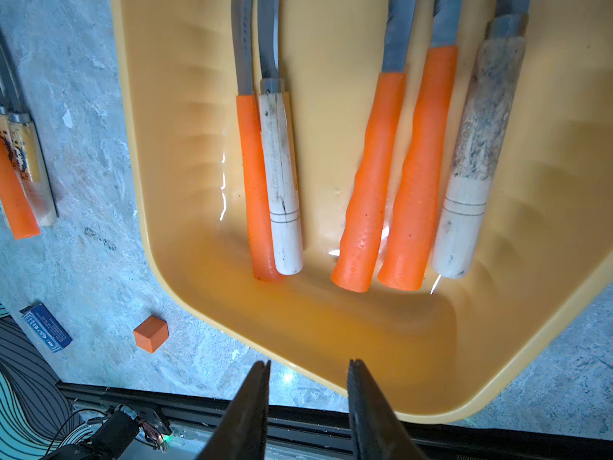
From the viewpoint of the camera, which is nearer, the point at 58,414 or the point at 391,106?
the point at 391,106

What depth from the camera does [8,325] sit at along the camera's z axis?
596 millimetres

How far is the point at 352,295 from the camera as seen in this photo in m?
0.222

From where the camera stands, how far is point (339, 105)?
0.566ft

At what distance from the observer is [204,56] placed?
17.6cm

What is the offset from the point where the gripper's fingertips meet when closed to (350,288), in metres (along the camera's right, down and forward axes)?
(0.035, -0.008, 0.106)

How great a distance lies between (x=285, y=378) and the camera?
32.3cm

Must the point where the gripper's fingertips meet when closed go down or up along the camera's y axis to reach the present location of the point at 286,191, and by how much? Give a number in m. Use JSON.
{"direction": "up", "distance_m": 0.075}

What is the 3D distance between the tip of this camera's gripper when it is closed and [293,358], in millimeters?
98

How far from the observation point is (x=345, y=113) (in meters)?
0.173

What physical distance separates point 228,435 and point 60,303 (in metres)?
0.587

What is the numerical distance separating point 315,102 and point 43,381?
3.019 ft

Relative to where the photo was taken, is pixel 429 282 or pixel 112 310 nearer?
pixel 429 282

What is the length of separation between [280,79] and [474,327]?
0.191 metres

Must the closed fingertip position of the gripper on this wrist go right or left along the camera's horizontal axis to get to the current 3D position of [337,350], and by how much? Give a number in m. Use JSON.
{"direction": "right", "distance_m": 0.024}

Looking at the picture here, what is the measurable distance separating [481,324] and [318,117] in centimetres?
16.2

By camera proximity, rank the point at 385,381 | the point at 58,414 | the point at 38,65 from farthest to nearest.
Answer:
the point at 58,414 → the point at 38,65 → the point at 385,381

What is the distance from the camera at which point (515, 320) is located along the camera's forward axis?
0.133 metres

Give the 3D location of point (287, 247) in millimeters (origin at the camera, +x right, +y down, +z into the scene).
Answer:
(-15, 12, 199)

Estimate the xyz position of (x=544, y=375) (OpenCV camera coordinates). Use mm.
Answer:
(187, 107, 205)

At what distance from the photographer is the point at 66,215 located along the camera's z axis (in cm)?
34.9

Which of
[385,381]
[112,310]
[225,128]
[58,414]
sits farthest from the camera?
[58,414]

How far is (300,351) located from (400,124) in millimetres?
160

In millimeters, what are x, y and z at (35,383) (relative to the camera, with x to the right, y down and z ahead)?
(-666, 352, 629)

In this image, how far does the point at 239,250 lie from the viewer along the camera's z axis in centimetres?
23.9

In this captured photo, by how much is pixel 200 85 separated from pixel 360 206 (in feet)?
0.455

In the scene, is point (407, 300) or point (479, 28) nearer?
point (479, 28)
